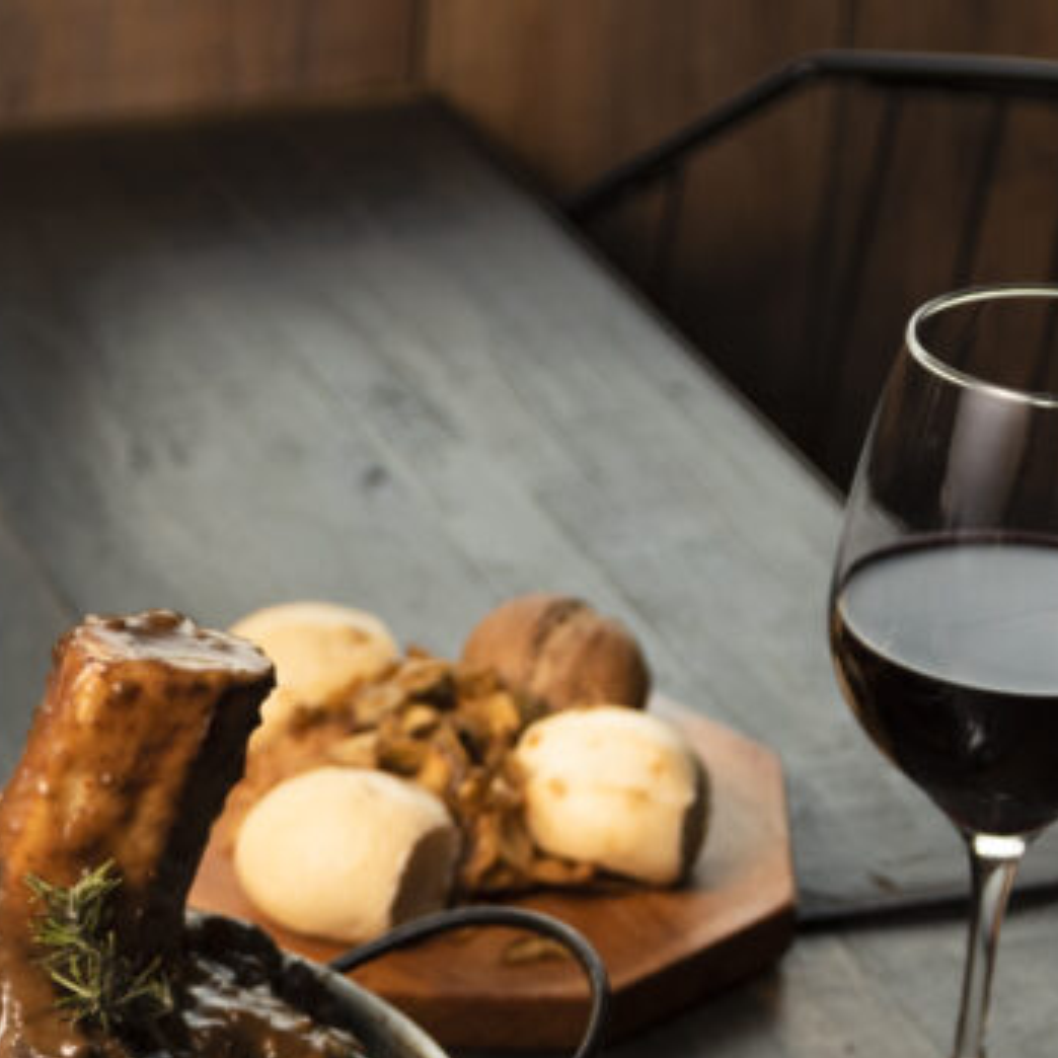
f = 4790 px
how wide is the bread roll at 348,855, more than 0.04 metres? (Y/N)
Y.
